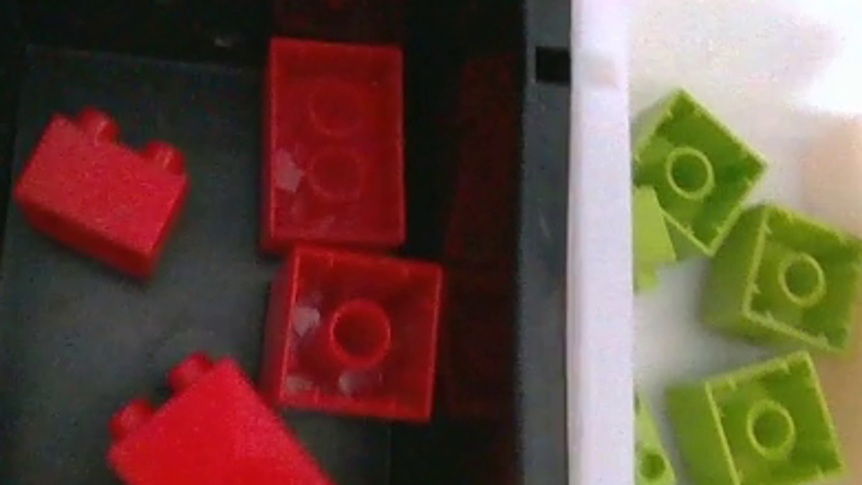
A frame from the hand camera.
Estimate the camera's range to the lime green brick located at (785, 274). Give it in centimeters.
23.0 centimeters

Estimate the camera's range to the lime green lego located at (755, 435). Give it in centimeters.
22.1 centimeters

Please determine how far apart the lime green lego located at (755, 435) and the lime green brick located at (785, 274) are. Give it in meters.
0.044 meters

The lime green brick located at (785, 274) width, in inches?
1.5 inches

